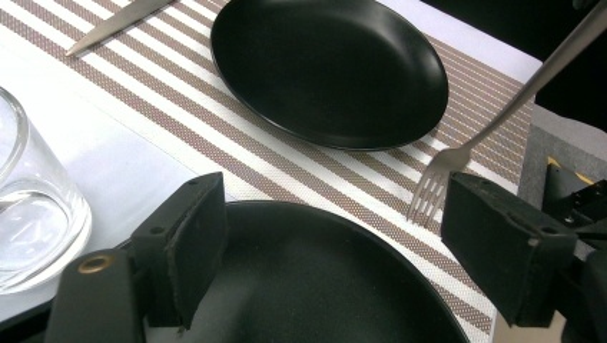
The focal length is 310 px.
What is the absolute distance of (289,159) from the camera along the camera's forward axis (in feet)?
0.769

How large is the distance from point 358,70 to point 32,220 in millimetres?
264

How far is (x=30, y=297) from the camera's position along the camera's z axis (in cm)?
15.7

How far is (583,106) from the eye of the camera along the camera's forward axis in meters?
1.143

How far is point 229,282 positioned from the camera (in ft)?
0.535

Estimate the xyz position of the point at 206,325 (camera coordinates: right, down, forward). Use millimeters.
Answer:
(-48, 76, 153)

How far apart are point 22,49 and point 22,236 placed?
15.7cm

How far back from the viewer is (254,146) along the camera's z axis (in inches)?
9.20

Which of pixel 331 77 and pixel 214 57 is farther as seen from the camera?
pixel 331 77

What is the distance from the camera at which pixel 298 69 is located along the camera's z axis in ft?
0.909

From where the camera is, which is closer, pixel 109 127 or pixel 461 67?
pixel 109 127

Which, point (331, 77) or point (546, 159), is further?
point (546, 159)

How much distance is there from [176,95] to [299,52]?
0.118 m

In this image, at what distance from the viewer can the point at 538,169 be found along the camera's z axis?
4.267 feet

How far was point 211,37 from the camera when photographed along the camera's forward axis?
246mm

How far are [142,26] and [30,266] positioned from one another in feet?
0.694

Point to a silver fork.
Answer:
[494,122]

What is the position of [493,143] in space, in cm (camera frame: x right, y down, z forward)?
(17.8, -2.6, 29.0)
